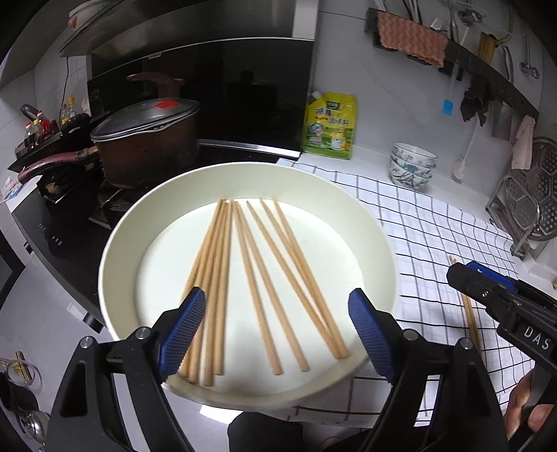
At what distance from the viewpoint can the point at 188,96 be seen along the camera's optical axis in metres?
0.477

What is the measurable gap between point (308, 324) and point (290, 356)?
37 millimetres

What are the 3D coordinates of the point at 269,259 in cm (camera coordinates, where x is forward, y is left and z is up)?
(24.3, 1.0, -3.8)

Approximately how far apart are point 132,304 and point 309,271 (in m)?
0.192

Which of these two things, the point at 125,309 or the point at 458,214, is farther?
the point at 458,214

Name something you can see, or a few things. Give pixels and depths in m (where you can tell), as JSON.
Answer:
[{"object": "round cream-white shallow dish", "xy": [118, 243], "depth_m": 0.178}, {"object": "glass lid", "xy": [142, 118]}, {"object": "yellow-green refill pouch", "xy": [330, 126], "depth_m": 0.501}]

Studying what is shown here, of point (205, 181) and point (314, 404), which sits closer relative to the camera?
point (314, 404)

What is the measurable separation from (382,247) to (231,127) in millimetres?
476

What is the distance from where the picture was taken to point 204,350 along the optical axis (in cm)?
15.6

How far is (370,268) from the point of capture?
8.75 inches

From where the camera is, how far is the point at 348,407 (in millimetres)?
137

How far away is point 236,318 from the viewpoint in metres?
0.186

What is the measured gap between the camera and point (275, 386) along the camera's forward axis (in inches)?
5.55

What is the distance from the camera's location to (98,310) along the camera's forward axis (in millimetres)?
183

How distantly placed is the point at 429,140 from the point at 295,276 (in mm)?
539

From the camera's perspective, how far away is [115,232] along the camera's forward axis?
17.5 centimetres

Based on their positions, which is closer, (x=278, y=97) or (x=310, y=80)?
(x=310, y=80)

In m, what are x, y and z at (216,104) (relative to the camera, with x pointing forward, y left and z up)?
(0.480, 0.160, 0.316)
